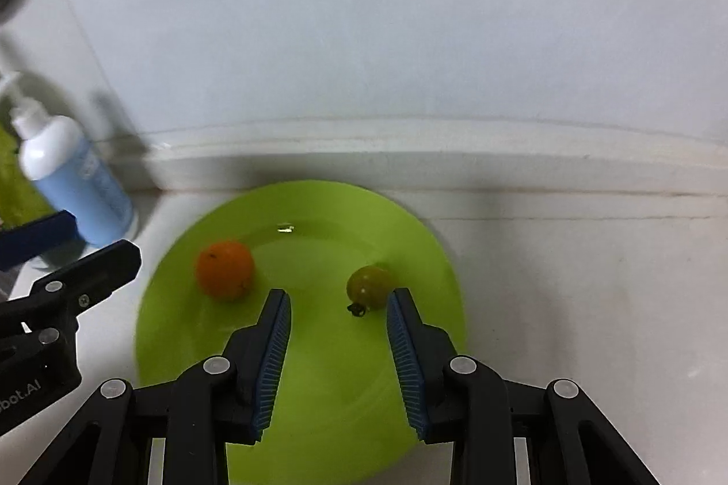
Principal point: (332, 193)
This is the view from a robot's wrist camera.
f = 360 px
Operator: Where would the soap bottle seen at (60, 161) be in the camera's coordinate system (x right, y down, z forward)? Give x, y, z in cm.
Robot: [-20.5, -3.0, 20.2]
